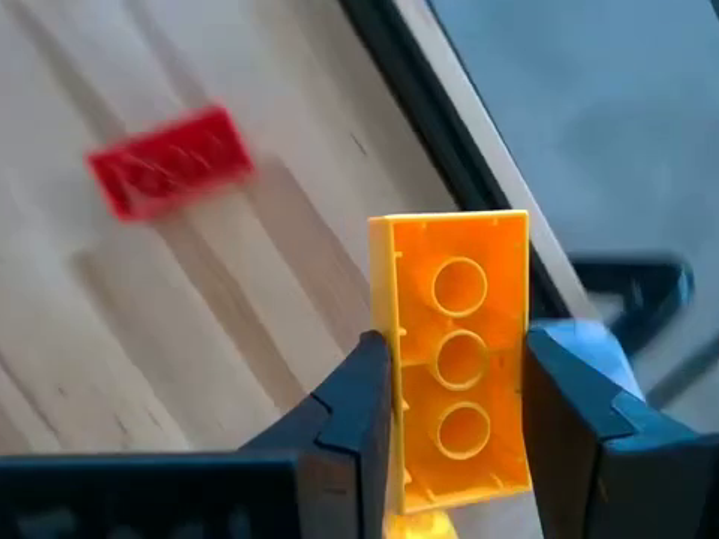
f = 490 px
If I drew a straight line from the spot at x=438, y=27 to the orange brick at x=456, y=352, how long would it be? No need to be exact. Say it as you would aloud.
two hundred twenty-three millimetres
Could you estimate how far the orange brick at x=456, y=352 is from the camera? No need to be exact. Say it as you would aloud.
ninety-nine millimetres
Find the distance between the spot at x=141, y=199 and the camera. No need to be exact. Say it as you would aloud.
two hundred thirty-five millimetres
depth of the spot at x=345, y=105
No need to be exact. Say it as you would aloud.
two hundred sixty-six millimetres
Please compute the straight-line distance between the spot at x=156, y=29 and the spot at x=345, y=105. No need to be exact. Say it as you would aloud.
one hundred millimetres
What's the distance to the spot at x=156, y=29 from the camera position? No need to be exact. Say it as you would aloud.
two hundred fifty-one millimetres
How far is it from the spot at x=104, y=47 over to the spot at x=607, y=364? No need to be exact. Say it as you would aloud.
two hundred seventy-seven millimetres
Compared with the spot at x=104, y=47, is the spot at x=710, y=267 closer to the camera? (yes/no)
no
